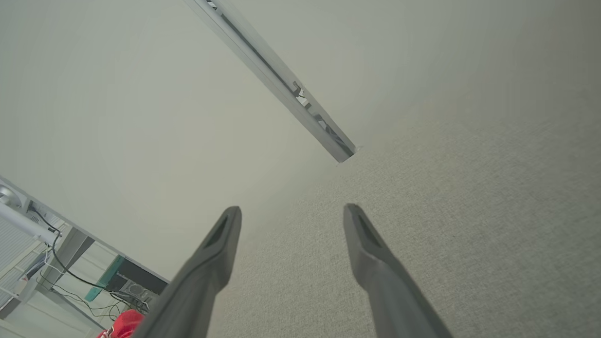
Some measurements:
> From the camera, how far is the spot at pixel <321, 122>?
72.9 centimetres or so.
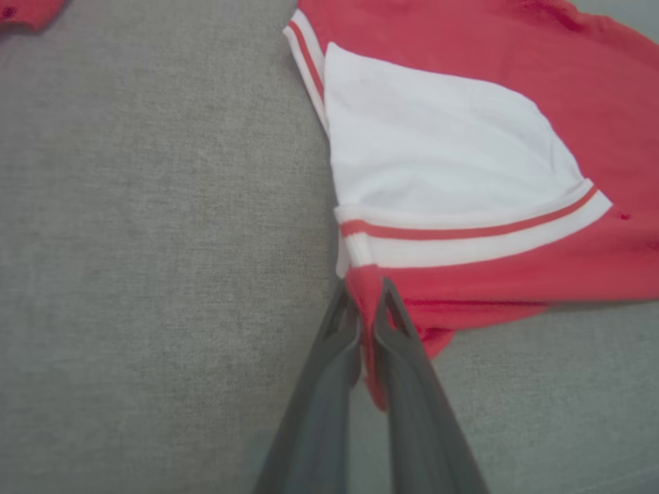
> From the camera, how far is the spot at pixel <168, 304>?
12.0 centimetres or so.
